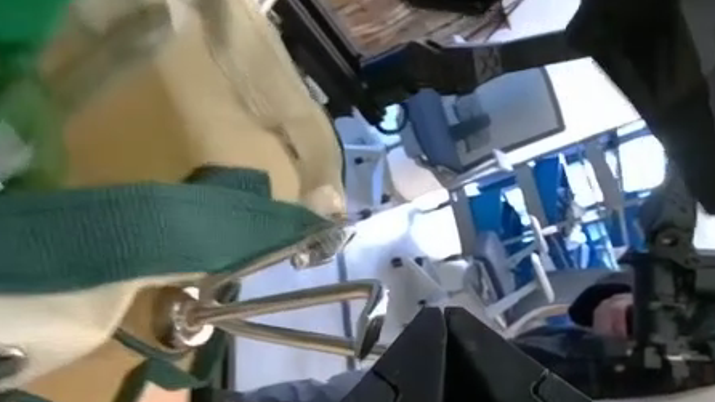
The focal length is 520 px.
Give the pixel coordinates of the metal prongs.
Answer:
(366, 325)

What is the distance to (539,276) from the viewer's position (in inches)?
126.26

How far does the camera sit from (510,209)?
3.496 meters

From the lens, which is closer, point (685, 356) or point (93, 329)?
point (93, 329)

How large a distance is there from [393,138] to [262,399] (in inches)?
106.48

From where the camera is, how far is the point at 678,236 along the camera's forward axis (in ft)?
1.867

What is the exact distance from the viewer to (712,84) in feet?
0.445

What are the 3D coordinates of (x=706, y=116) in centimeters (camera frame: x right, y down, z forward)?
(9.5, -2.3, 13.6)

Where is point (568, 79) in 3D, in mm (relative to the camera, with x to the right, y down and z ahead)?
(1139, -656, 2777)

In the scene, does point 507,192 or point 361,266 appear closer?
point 361,266

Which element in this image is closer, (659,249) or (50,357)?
(50,357)

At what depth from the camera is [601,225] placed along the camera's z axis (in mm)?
3392

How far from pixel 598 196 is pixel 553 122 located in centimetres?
104.0

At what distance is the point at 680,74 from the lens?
142 mm

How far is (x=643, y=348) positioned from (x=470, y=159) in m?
2.260

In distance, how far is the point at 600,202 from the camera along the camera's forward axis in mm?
3411

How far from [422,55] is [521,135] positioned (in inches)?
88.02

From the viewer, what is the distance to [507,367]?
73 millimetres
